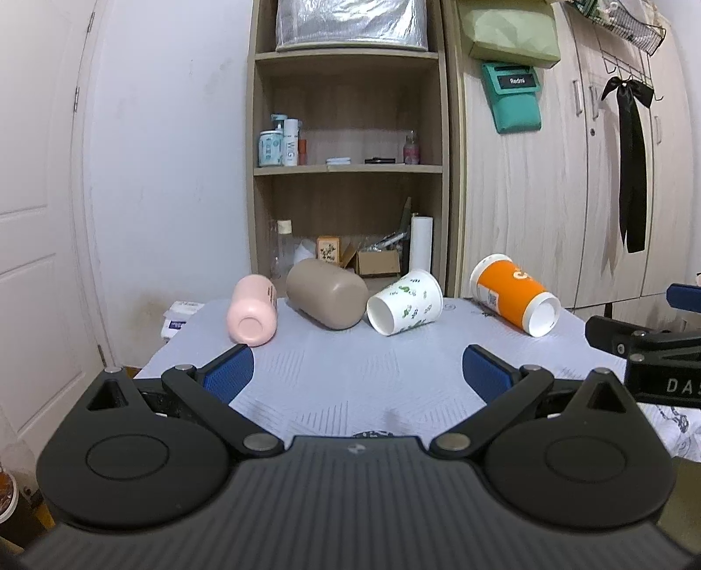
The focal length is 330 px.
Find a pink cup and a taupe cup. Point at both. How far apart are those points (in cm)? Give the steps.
Pink cup: pixel (251, 316), depth ~ 34.5 cm
Taupe cup: pixel (326, 293), depth ~ 39.0 cm
Offset in the image plane ~ 8.3 cm
Depth offset = 39.0 - 34.5 = 4.5 cm
Straight-line distance = sqrt(offset in the image plane**2 + depth offset**2) = sqrt(8.3**2 + 4.5**2) = 9.4 cm
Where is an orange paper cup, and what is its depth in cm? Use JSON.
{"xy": [515, 301], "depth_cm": 39.2}
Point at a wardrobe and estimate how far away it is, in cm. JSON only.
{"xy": [547, 197], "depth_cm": 70.1}
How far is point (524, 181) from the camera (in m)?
0.691
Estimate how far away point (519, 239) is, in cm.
72.7
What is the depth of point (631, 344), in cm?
11.7
